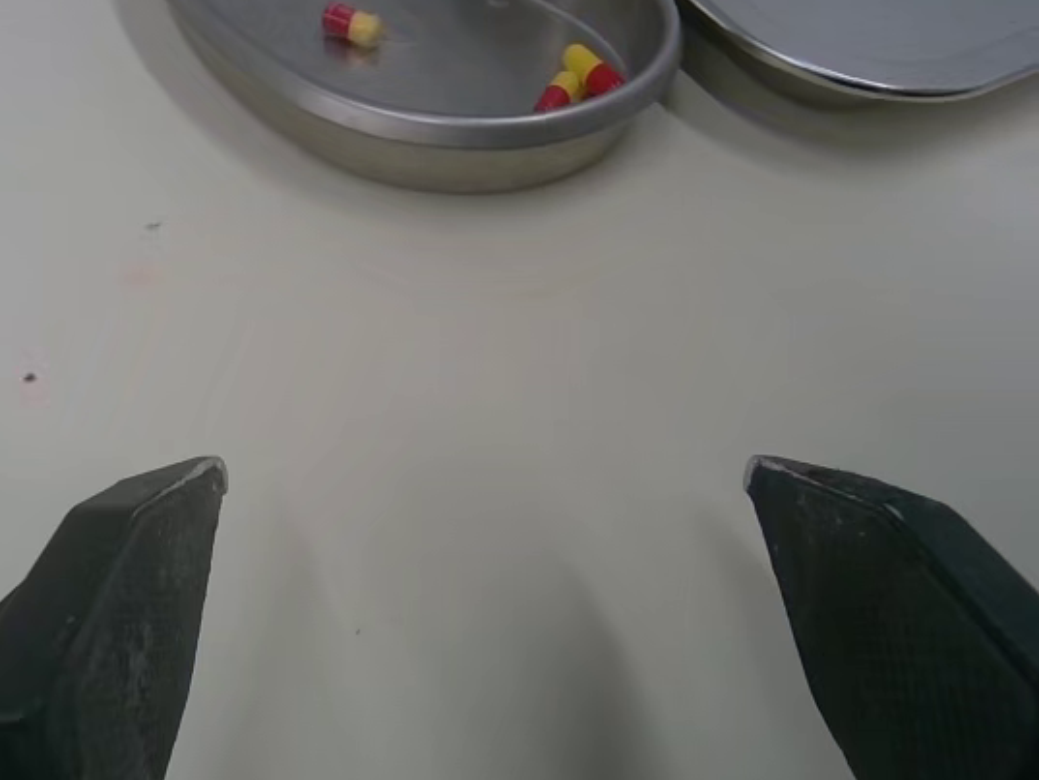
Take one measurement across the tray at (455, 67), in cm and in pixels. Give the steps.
Physical size ≈ 11.3 cm
Opposite edges: (211, 67), (676, 67)
Apparent size = 676 - 211 = 465 px
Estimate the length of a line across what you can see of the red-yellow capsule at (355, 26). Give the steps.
Physical size ≈ 1.6 cm
Opposite edges: (323, 14), (379, 35)
Apparent size = √((379 - 323)² + (35 - 14)²) = 60 px
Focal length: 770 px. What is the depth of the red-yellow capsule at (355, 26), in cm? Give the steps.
Distance = focal length × physical size / apparent size = 770 × 1.6 / 60 = 20.5 cm
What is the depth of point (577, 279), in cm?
17.0
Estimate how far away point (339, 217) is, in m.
0.173
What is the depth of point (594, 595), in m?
0.134
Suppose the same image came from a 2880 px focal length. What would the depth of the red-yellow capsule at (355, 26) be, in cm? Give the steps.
Distance = focal length × physical size / apparent size = 2880 × 1.6 / 60 = 76.8 cm
